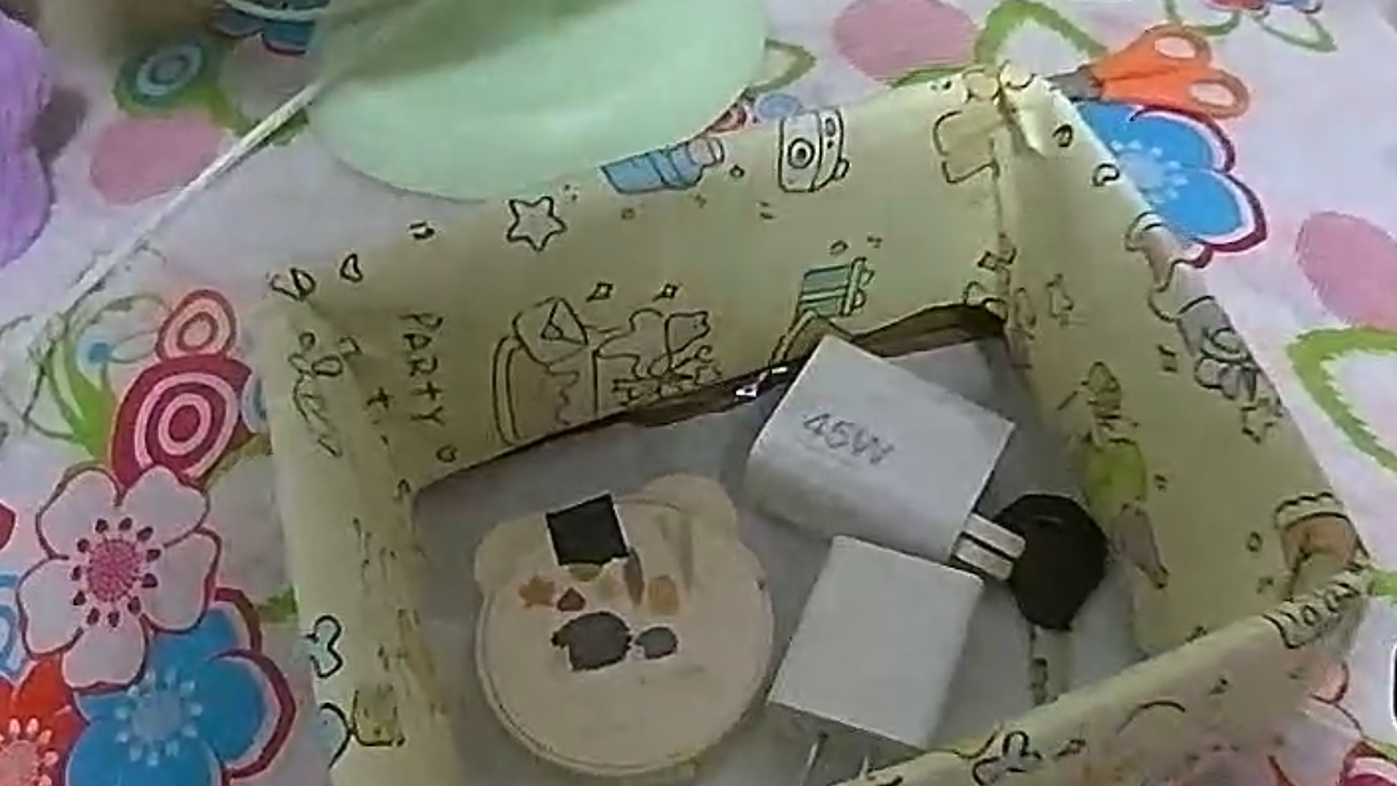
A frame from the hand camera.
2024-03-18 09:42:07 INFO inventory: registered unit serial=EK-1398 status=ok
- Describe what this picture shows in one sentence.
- An open pale yellow box with doodle drawings sits on a colourful floral cloth, holding two white chargers, a round bear-shaped case and a black-headed key.
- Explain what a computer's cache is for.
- A cache keeps frequently used data close at hand so the computer can get to it faster.
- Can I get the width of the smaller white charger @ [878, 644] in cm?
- roughly 3.9 centimeters
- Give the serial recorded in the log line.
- EK-1398
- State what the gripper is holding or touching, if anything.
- Nothing that can be seen
